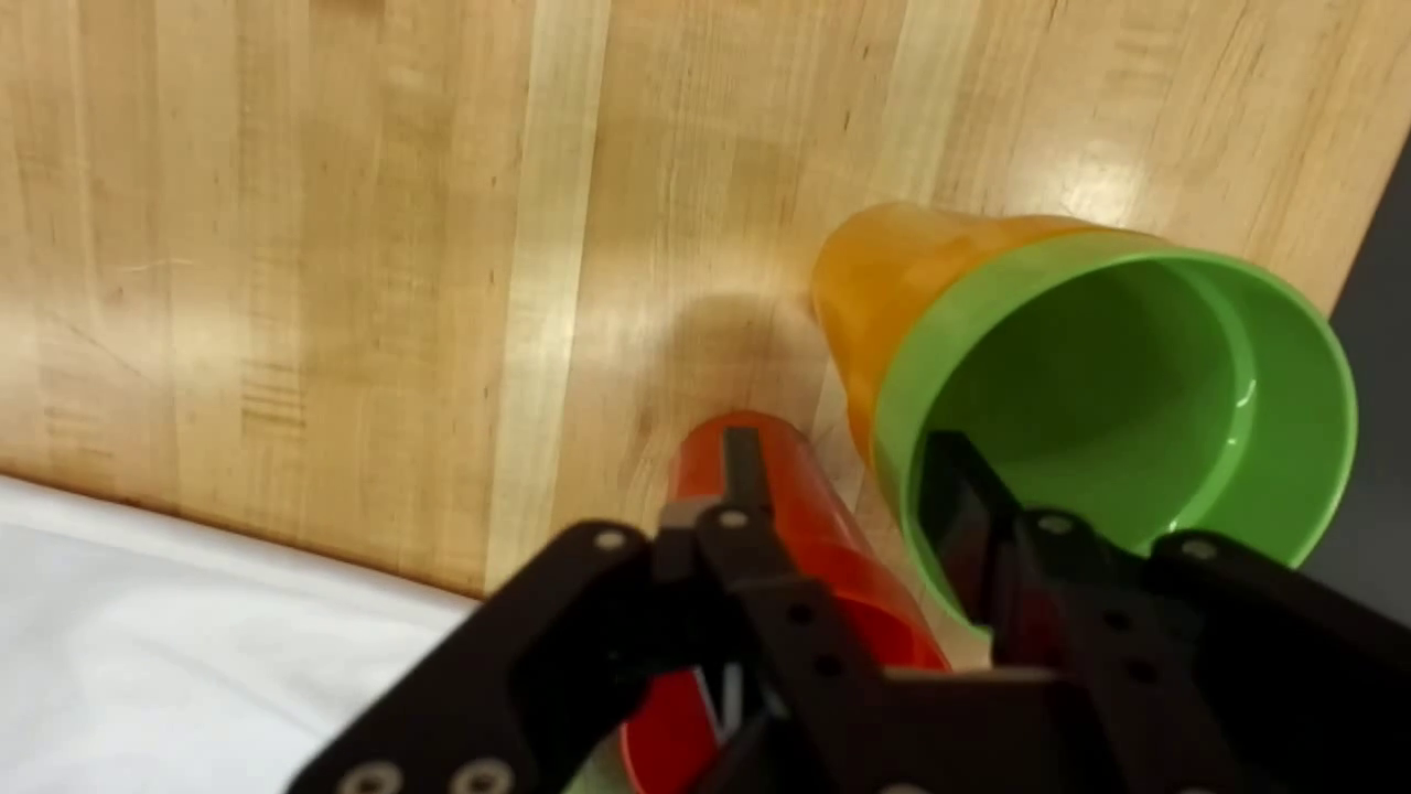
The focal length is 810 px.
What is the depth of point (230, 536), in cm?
35.0
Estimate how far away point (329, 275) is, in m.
0.32
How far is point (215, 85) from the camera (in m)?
0.29
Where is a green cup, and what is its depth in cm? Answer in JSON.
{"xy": [1124, 360], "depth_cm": 22.0}
